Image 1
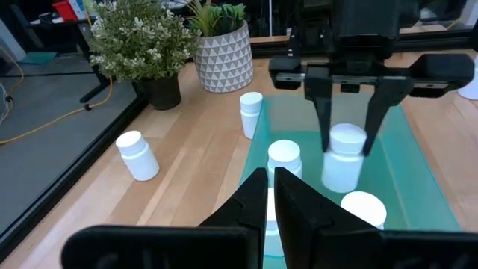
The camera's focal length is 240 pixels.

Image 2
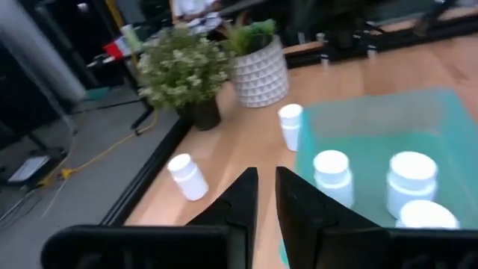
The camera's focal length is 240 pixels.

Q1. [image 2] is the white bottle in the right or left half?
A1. right

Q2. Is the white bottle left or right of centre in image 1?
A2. left

